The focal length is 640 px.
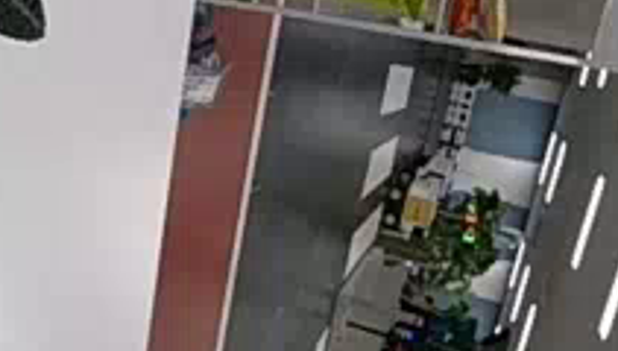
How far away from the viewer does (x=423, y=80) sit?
8.96 m

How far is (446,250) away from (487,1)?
27.602 ft

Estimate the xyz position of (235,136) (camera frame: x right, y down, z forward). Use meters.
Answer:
(-0.352, -0.187, 3.049)

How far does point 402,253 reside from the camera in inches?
349.50

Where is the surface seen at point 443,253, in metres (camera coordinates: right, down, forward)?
(1.983, 1.153, 9.377)

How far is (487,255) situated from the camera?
9.46 meters

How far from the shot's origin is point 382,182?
26.174 feet

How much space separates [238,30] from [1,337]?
248.8 centimetres

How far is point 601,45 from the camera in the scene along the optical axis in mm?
1502

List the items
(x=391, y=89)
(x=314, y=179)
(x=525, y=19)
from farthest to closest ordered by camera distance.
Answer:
(x=391, y=89)
(x=314, y=179)
(x=525, y=19)

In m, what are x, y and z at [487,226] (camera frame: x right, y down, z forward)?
(2.732, 0.793, 9.754)

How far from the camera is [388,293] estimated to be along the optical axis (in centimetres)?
942.4

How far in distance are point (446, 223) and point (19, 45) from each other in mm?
9805

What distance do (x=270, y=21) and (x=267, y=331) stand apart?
2292mm

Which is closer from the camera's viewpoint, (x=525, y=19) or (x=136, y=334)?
(x=136, y=334)

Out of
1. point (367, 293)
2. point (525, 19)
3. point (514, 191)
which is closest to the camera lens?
point (525, 19)

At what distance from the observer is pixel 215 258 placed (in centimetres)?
320.5

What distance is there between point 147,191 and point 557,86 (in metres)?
13.72

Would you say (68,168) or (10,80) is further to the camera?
(68,168)

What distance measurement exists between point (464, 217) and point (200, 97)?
8109 millimetres

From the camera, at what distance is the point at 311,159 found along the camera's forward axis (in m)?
4.45

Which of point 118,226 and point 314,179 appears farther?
point 314,179

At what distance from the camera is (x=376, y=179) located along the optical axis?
291.48 inches
